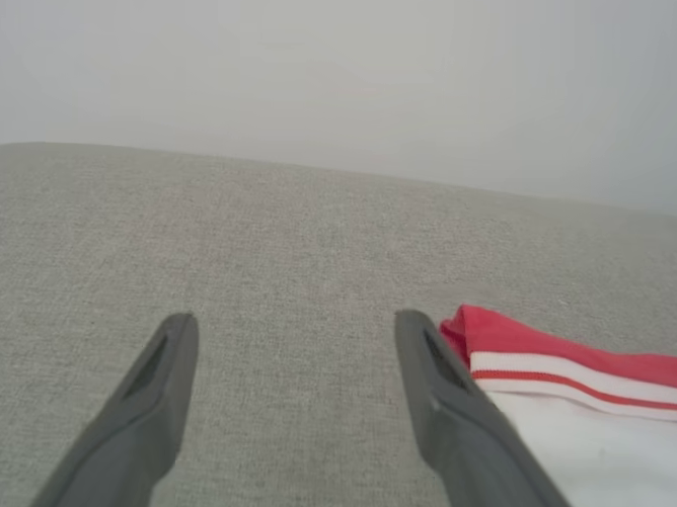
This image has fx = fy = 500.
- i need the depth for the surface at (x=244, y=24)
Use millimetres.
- 526 mm
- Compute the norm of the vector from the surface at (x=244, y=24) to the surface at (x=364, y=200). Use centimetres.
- 29.6 cm
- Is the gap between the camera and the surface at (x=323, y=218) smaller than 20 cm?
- No
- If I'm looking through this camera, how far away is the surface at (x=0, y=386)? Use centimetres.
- 19.5 cm
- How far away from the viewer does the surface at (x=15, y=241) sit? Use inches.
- 10.9 in
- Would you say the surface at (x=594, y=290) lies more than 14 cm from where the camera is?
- Yes
